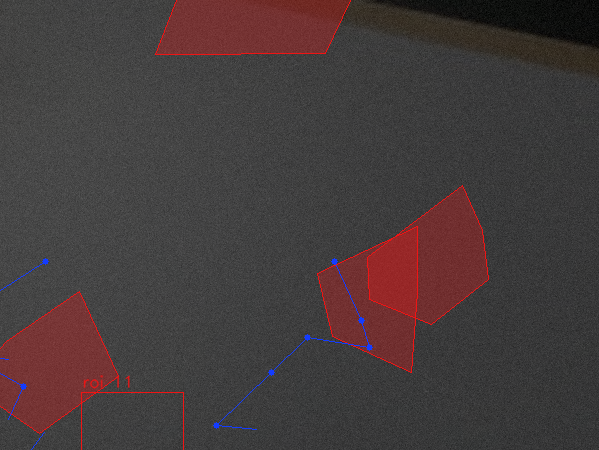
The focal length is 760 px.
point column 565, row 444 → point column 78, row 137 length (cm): 23.4
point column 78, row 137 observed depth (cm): 33.6
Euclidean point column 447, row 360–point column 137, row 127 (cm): 18.6
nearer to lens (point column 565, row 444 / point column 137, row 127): point column 565, row 444
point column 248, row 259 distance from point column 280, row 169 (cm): 6.4
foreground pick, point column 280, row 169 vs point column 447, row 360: point column 447, row 360
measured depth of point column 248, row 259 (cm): 26.7
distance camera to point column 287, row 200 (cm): 29.9
